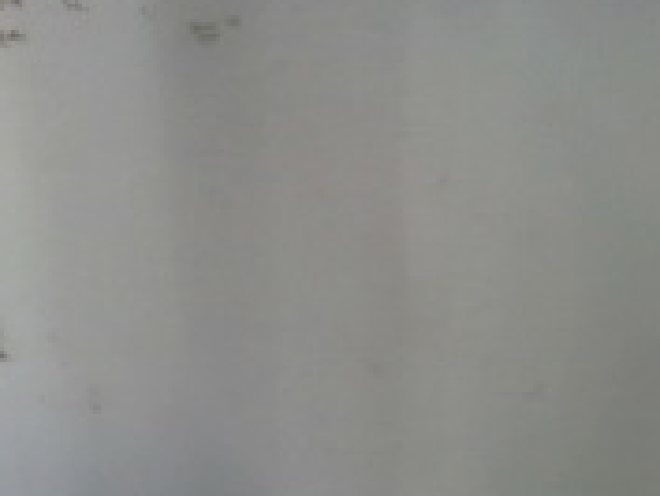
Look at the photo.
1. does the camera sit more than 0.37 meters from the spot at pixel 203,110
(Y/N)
N
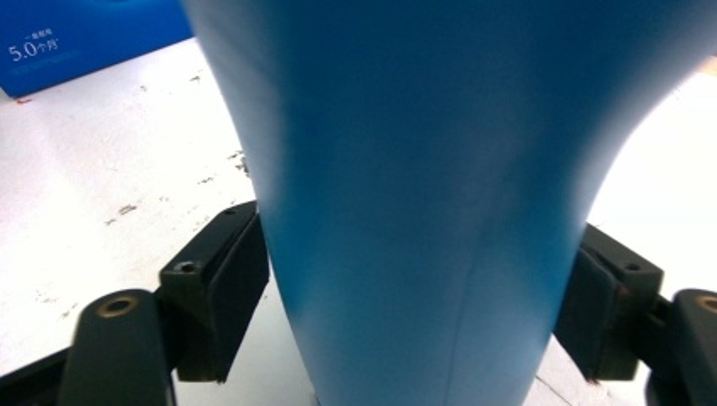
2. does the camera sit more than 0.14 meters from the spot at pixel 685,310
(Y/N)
N
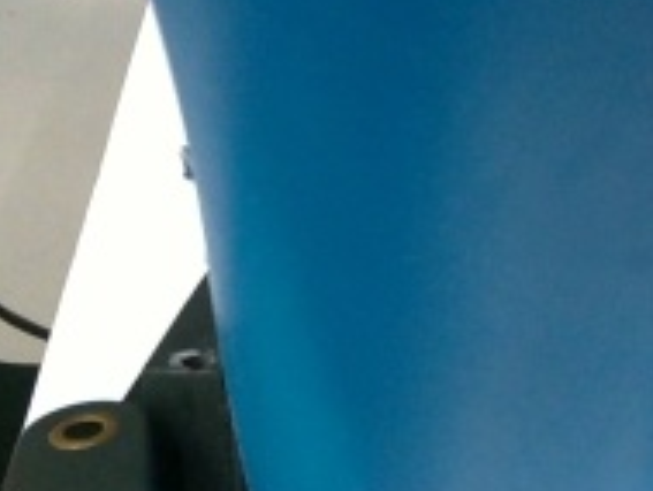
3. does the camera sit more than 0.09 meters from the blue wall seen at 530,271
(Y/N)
N
